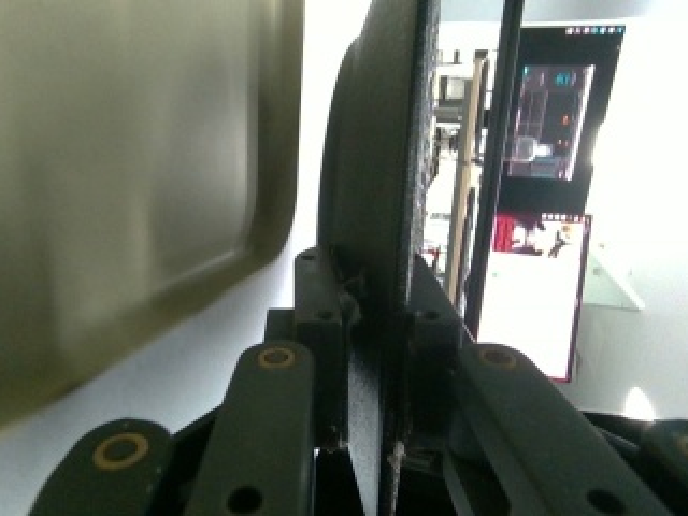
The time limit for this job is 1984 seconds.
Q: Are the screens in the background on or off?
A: Turned on
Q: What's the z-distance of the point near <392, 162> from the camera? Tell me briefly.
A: Close to 8.0 cm.
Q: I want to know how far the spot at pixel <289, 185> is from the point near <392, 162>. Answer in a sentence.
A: They're about 14.6 cm apart.
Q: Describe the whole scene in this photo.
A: A dark robotic gripper reaches up from the bottom of the view, with a thin black object standing upright between its jaws. A smooth, yellowish-grey tray-like surface with rounded corners fills the left side. Screens and some clutter show in the bright background on the right.
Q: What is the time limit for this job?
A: The time limit is 1984 seconds.
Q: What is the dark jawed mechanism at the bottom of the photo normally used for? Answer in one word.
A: Gripping
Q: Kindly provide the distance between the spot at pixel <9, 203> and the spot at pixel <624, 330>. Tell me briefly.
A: Approximately 348.6 cm.
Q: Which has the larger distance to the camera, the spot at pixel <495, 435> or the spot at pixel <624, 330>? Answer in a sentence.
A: My answer is the spot at pixel <624, 330>.
